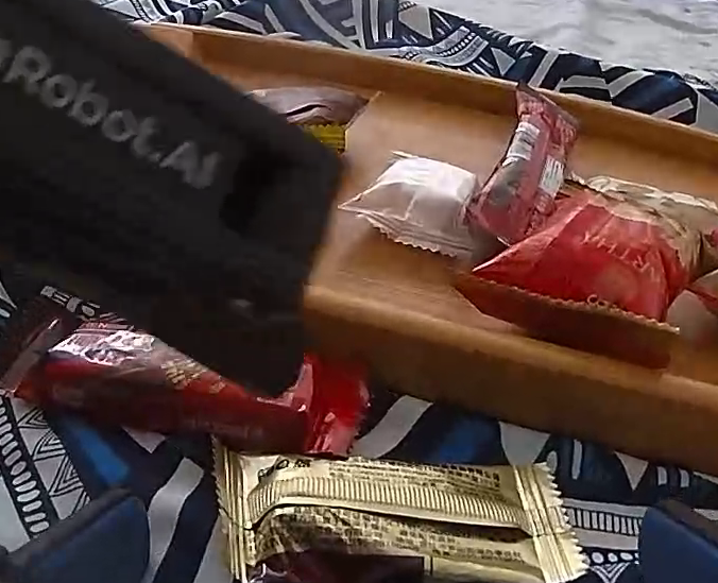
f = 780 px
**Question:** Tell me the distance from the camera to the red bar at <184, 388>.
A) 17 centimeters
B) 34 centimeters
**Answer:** A

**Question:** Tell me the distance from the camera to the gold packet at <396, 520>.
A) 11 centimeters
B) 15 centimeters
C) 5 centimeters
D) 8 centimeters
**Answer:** B

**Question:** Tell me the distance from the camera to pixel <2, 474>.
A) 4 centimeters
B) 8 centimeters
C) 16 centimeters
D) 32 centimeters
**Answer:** C

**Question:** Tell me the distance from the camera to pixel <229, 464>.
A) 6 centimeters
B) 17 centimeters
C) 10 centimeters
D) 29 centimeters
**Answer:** B

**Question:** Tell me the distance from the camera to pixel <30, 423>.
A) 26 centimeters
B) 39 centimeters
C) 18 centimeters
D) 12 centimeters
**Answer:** C

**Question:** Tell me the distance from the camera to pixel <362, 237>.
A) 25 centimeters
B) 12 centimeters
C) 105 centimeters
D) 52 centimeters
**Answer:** A

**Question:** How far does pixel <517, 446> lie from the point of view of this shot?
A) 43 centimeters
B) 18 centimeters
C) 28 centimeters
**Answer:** B

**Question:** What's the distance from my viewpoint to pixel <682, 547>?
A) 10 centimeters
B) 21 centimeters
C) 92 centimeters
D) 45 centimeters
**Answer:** A

